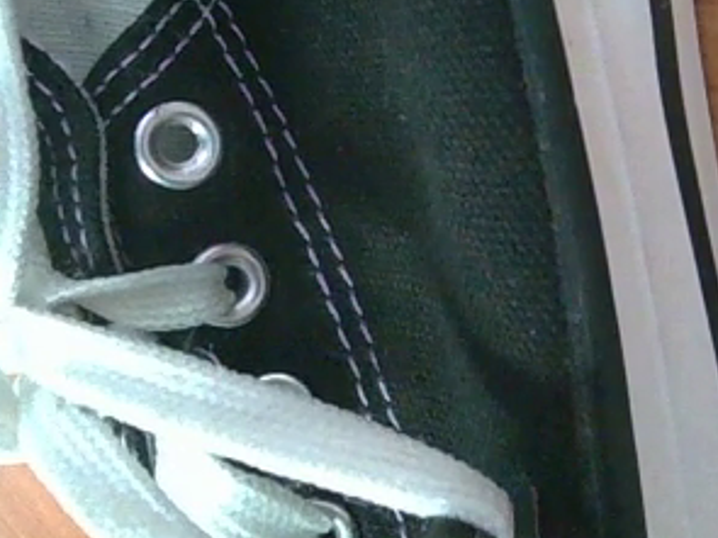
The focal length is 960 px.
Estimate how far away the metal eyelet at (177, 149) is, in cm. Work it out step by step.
Actual size ≈ 1.0 cm
Opposite edges: (177, 103), (177, 188)
Size in the image = 188 − 103 = 85 px
Distance from the camera = focal length × actual size ÷ size in the image = 960 × 1.0 ÷ 85 = 11.3 cm
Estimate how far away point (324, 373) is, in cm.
11.8
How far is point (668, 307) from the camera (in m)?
0.093
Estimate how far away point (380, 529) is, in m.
0.108
